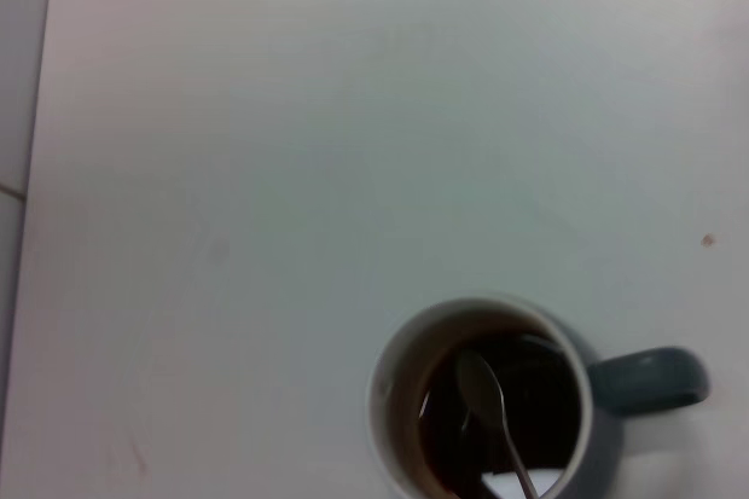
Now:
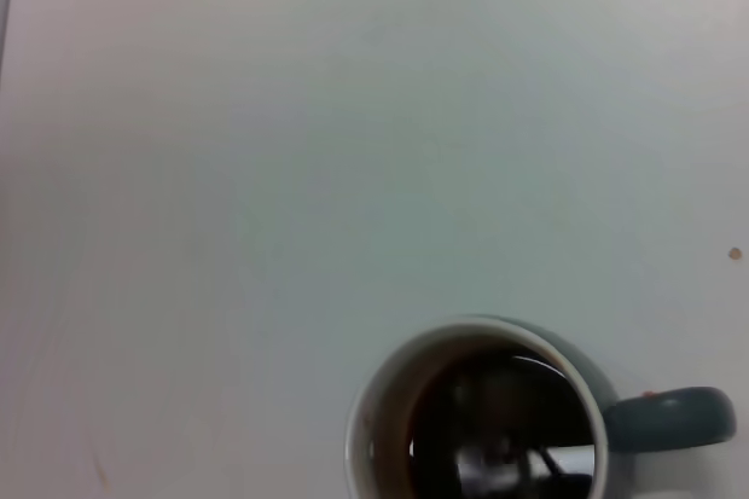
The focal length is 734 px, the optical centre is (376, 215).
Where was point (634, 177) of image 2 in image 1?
[617, 174]
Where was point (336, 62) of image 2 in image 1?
[346, 79]
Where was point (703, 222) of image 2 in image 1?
[680, 213]
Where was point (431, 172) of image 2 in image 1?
[435, 175]
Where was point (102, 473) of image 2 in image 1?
[140, 457]
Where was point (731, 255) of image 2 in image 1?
[705, 241]
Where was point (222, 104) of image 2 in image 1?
[243, 120]
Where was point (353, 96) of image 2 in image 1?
[362, 109]
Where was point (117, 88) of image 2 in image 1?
[146, 109]
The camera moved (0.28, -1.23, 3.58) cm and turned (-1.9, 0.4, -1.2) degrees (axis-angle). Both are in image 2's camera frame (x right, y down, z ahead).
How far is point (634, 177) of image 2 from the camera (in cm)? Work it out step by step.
Match in image 1: (617, 174)
Lens distortion: small
Corrected for the turn = (617, 174) rotated by (1.9, -0.4, 1.2) degrees = (613, 155)
Shift in y = 155 - 177 = -22 px
Pixels from centre = 155 - 215 = -60 px
Depth = (focal length * move down - pixels from centre * move ahead) / shift = (734 * (-1.23) - (-60) * 3.58) / (-22) = (-902.82 - (-214.8)) / (-22) = -688.02 / (-22) = 31.3 cm
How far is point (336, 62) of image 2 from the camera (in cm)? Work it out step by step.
Match in image 1: (346, 79)
Lens distortion: small
Corrected for the turn = (346, 79) rotated by (1.9, -0.4, 1.2) degrees = (344, 53)
Shift in y = 53 - 62 = -9 px, too small to triangulate
Depth ~ 38.5 cm
